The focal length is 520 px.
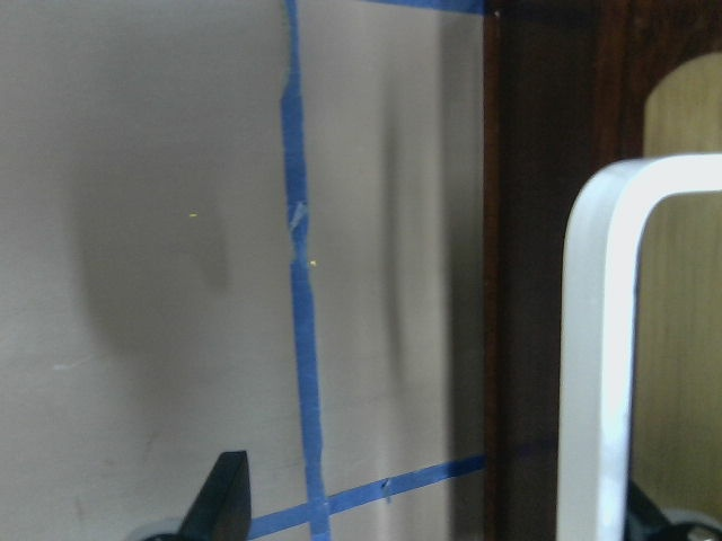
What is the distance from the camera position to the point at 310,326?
0.249m

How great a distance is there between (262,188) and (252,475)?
0.134 m

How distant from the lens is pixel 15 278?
20.0 centimetres

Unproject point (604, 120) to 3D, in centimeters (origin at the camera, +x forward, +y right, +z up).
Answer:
(19.8, 9.0, 5.7)

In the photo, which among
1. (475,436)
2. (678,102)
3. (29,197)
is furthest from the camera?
(475,436)

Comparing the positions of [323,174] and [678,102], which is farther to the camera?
[323,174]

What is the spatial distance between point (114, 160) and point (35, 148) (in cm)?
2.7

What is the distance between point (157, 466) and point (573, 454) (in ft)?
0.576

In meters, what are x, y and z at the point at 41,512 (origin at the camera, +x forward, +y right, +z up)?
(0.213, -0.133, -0.100)

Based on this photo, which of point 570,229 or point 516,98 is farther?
point 516,98

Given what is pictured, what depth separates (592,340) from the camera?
0.141m

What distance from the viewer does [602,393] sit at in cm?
13.7

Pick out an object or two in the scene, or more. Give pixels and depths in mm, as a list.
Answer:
- white looped handle [598,338]: 140 mm

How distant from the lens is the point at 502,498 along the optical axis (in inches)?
11.10

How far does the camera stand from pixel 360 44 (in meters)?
0.242

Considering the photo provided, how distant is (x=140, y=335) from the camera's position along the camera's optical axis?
22.0cm

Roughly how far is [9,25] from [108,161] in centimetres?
5.7

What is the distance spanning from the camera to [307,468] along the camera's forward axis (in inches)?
10.10
